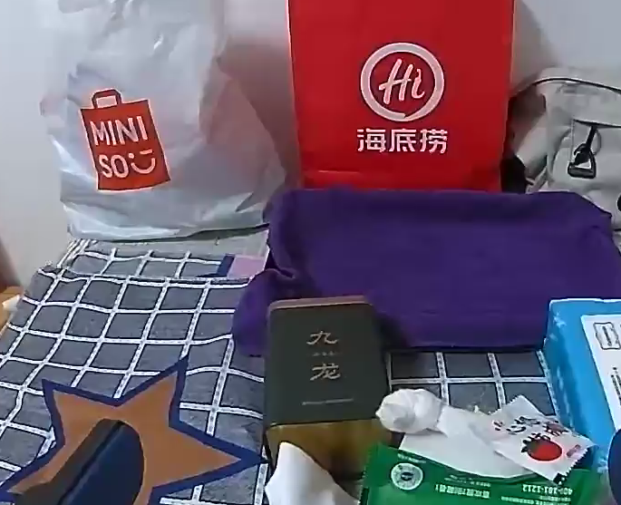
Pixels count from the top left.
the depth at the spot at (170, 410)?
[A] 39.6 cm
[B] 18.7 cm
[C] 57.7 cm
[D] 27.2 cm
A
the depth at the spot at (165, 29)?
[A] 46.7 cm
[B] 10.8 cm
[C] 22.5 cm
A
the depth at the spot at (155, 60)?
[A] 47.6 cm
[B] 31.2 cm
A
the depth at the spot at (205, 20)?
[A] 127.2 cm
[B] 77.8 cm
[C] 47.6 cm
C
the depth at the spot at (34, 267)?
[A] 85.9 cm
[B] 40.7 cm
A
